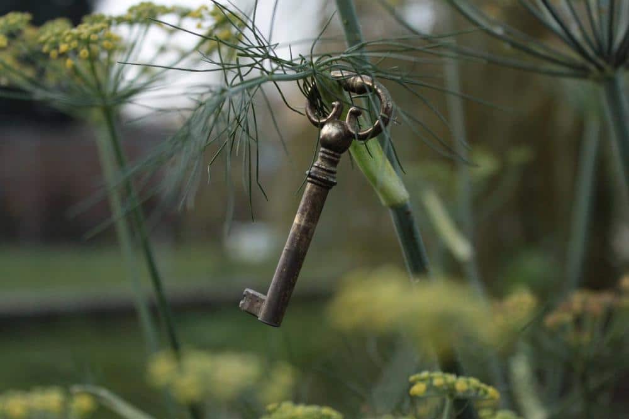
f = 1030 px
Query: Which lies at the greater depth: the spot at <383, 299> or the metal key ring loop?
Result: The metal key ring loop.
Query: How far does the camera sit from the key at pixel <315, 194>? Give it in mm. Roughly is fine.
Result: Approx. 293 mm.
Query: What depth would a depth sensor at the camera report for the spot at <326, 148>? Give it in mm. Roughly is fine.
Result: Approx. 294 mm.
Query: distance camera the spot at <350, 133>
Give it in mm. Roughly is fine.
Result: Approx. 295 mm.
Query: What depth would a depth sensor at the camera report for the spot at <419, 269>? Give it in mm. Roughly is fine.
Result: Approx. 335 mm.
